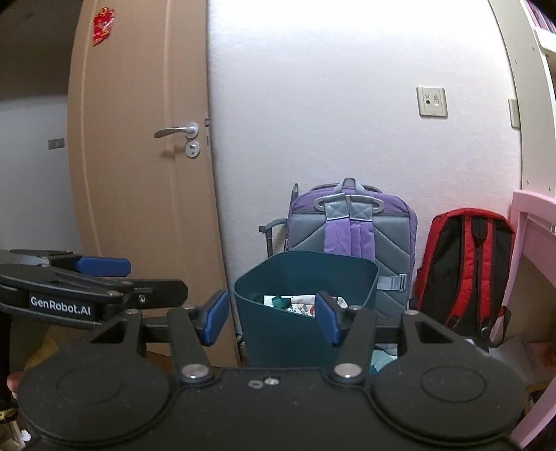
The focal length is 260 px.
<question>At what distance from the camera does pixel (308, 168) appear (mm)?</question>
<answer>Roughly 744 millimeters from the viewpoint.</answer>
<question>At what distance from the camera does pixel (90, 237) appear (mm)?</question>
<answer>Roughly 984 millimeters from the viewpoint.</answer>
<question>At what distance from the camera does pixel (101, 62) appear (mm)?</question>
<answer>Roughly 723 millimeters from the viewpoint.</answer>
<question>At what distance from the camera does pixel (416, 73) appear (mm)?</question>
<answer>Roughly 519 millimeters from the viewpoint.</answer>
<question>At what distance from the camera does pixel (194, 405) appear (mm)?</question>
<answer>Roughly 44 millimeters from the viewpoint.</answer>
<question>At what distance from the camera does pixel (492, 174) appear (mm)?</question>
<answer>Roughly 502 millimeters from the viewpoint.</answer>
